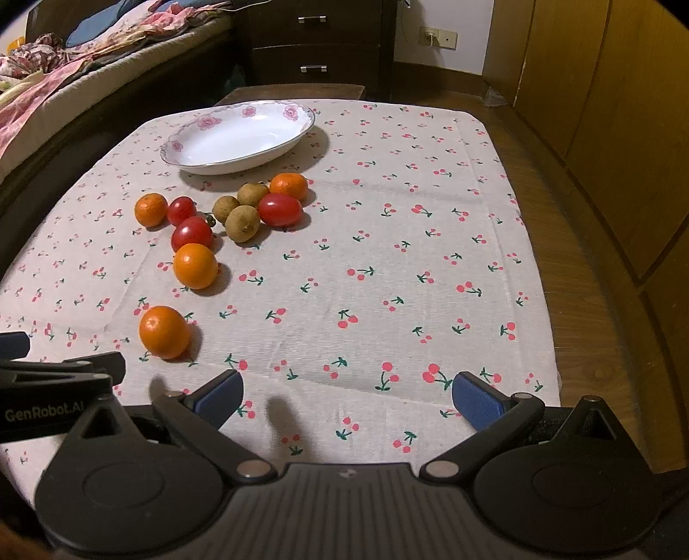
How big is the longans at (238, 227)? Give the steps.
True size ≈ 3.2 cm
Opposite edges: (230, 239), (254, 207)
Size in pixels = √((254 − 230)² + (239 − 207)²) = 40 px
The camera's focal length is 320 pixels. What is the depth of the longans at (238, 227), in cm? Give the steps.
Distance from the camera = focal length × true size / size in pixels = 320 × 3.2 / 40 = 25.6 cm
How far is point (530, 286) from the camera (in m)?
0.23
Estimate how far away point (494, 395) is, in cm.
10.1
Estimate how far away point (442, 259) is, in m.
0.24
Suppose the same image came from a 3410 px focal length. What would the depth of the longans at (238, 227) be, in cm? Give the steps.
Distance from the camera = focal length × true size / size in pixels = 3410 × 3.2 / 40 = 272.8 cm
